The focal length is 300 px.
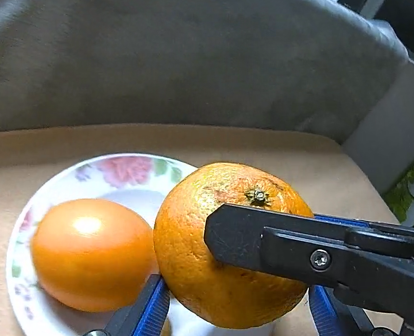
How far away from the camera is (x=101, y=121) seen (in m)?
0.259

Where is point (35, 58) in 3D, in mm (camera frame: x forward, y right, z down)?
(184, -129, -85)

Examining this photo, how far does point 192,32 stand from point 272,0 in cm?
7.8

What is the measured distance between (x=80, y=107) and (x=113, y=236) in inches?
5.69

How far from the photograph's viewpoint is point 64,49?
192 millimetres

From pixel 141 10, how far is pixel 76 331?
22.1cm

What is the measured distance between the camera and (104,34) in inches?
7.90

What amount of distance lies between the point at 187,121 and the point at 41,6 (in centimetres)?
18.6

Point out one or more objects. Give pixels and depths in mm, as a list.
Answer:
- smooth fruit [94, 253]: 132 mm

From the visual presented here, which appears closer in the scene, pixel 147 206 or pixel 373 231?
pixel 373 231

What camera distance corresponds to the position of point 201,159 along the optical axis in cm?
28.9

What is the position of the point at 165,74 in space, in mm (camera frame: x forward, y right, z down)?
(253, -38, -83)

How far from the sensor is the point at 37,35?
0.567 feet

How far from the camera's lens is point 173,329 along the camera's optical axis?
16.7cm

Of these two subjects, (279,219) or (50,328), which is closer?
(279,219)

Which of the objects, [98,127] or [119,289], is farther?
[98,127]

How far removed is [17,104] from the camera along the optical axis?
0.659ft

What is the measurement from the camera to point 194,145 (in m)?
0.296
